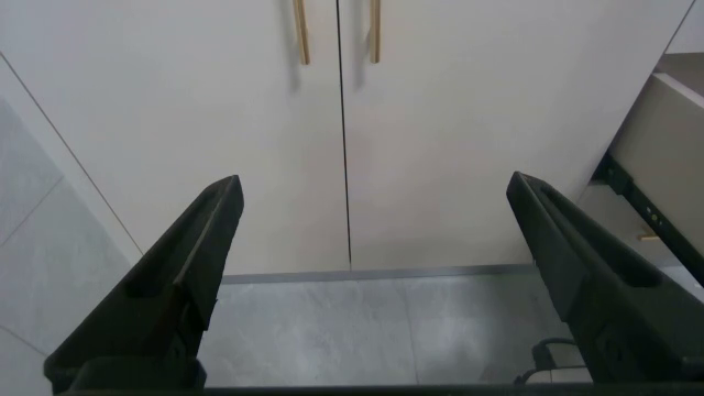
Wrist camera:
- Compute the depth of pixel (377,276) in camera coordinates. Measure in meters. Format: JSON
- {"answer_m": 0.891}
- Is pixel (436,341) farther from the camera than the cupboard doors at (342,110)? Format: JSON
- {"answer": true}
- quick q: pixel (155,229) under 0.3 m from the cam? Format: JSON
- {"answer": false}
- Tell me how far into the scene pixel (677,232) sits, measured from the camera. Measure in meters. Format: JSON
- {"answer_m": 0.481}
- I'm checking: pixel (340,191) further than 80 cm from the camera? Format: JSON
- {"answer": false}
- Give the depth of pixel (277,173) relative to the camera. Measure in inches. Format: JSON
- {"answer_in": 23.0}
